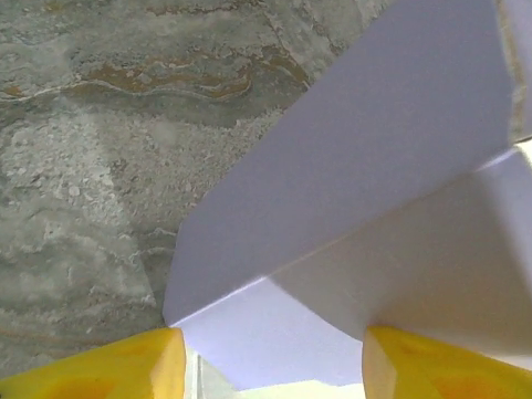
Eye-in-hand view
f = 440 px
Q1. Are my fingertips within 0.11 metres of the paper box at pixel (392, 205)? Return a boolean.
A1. true

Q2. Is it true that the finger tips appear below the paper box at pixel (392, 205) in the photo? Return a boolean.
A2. true

